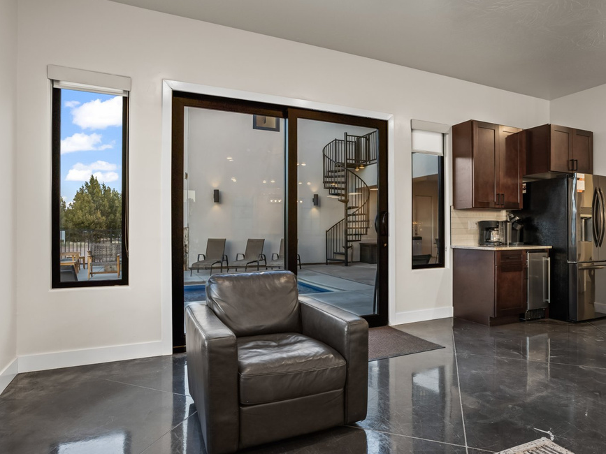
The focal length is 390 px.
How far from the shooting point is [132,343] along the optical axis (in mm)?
3408

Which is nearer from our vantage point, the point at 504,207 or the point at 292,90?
the point at 292,90

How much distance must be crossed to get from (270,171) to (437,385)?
2594mm

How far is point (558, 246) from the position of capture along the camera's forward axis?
4800mm

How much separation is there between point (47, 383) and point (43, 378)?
0.37ft

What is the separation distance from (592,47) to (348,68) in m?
2.63

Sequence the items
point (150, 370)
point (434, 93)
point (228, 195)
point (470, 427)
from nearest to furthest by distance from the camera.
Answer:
point (470, 427)
point (150, 370)
point (228, 195)
point (434, 93)

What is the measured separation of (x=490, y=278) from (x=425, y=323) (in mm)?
924

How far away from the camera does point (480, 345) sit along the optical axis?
12.2 ft

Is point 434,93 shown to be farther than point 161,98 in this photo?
Yes

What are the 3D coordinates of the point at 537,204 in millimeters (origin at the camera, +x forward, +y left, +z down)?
(5070, -3123, -292)

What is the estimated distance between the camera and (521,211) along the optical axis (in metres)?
5.31

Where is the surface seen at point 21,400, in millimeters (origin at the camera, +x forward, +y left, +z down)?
(2553, 1838, 1135)

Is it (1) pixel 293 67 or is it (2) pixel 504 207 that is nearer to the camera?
(1) pixel 293 67

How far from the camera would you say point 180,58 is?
3646 millimetres

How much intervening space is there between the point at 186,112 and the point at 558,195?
4515 mm

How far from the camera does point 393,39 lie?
405 centimetres

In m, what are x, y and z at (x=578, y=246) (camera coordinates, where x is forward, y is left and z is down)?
(4.61, -3.34, 0.23)

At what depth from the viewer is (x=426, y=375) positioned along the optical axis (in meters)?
2.96

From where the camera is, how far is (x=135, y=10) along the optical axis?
11.5ft

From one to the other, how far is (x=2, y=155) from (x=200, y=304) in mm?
1799

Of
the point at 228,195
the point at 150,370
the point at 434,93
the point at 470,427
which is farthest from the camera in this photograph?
the point at 434,93

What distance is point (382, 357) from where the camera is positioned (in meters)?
3.37
